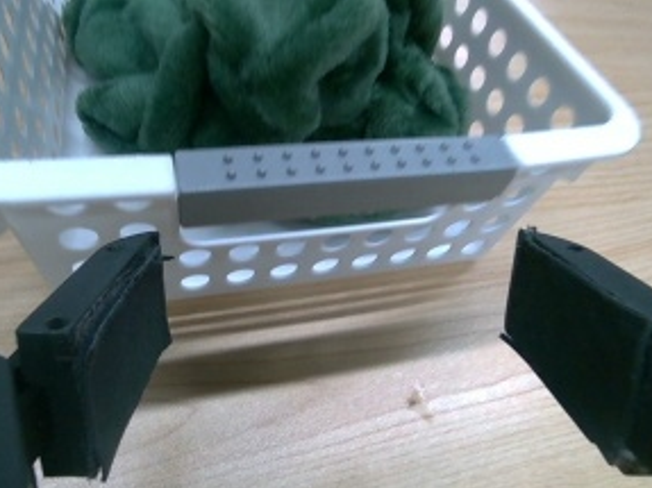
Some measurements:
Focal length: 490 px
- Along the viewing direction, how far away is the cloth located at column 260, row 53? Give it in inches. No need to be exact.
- Its depth is about 5 in.
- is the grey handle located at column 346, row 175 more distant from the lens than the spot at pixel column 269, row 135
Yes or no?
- no
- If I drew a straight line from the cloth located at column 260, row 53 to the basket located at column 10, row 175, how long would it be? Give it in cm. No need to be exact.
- Best guess: 7 cm.
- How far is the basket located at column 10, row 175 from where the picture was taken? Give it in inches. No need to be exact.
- Close to 4 in.
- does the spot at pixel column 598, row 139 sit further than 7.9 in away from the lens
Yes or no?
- no
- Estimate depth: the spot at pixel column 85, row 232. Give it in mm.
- It's about 92 mm away.
